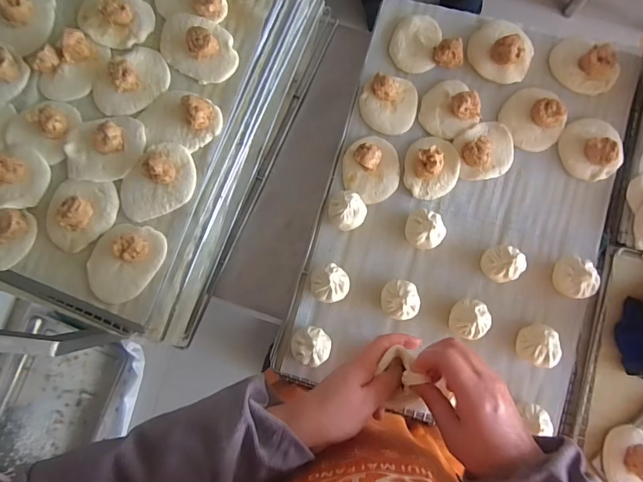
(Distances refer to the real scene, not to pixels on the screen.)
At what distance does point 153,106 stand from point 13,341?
72.1 cm

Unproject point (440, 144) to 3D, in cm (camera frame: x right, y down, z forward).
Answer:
(17.3, -14.1, 57.7)

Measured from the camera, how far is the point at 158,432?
33.1 centimetres

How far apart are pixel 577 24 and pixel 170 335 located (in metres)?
1.66

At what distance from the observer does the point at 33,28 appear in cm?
55.4

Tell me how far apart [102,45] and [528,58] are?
1.978 feet

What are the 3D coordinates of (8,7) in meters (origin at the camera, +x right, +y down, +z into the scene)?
(-0.413, -0.308, 0.532)

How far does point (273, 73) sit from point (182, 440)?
1.591 ft

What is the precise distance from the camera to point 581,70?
1.902ft

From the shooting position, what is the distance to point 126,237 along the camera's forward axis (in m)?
0.51

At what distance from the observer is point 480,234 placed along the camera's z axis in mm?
579

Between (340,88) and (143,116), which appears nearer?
(143,116)

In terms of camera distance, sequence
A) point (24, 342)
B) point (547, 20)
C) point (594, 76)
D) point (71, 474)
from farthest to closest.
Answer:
point (547, 20), point (24, 342), point (594, 76), point (71, 474)

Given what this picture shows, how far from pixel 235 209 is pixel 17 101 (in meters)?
0.32

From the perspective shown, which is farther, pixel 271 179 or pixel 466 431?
pixel 271 179

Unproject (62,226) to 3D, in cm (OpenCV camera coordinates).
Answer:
(-32.6, -1.8, 50.8)

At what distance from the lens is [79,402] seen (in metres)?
1.39

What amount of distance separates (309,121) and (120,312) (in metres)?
0.41

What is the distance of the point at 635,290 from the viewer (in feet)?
1.76

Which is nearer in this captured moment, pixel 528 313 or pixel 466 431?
pixel 466 431

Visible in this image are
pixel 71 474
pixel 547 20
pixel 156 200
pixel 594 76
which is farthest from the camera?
pixel 547 20

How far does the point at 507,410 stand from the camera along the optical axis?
33.6cm

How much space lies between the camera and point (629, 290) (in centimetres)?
53.9
